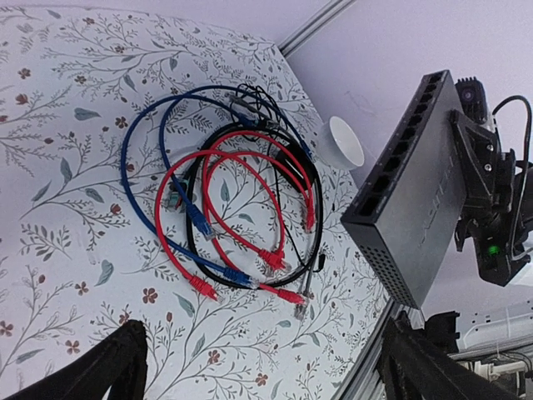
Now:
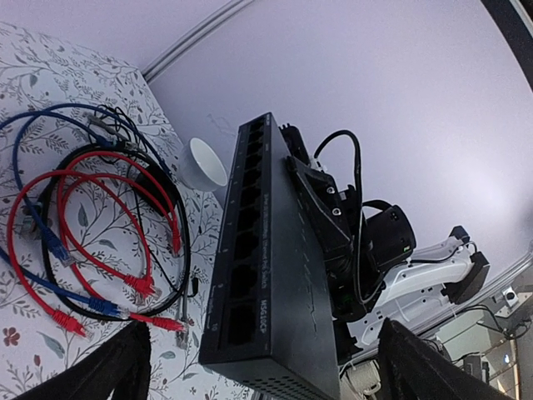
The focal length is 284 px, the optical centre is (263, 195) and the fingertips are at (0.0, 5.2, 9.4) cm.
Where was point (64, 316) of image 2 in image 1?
[200, 281]
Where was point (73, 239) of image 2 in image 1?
[215, 213]
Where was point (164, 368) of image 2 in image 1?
[278, 335]
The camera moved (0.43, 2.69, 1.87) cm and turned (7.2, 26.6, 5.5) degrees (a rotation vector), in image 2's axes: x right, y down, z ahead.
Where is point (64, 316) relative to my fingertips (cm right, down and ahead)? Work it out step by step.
Same point in image 1: (200, 281)
Lens distortion: too large to triangulate
Depth by eye ≈ 19.7 cm
Right of the camera ≈ -18.0 cm
Down from the camera ≈ 10.9 cm
Offset = (right, down, depth) − fingertips = (-18.0, 10.9, 19.7) − (0.0, 5.2, 9.4) = (-18.0, 5.7, 10.3) cm
Between the fingers? no
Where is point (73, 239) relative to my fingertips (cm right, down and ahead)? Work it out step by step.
Same point in image 1: (215, 213)
Lens distortion: too large to triangulate
Depth by eye ≈ 25.1 cm
Right of the camera ≈ -20.0 cm
Down from the camera ≈ 4.6 cm
Offset = (right, down, depth) − fingertips = (-20.0, 4.6, 25.1) − (0.0, 5.2, 9.4) = (-20.0, -0.6, 15.7) cm
Between the fingers? no
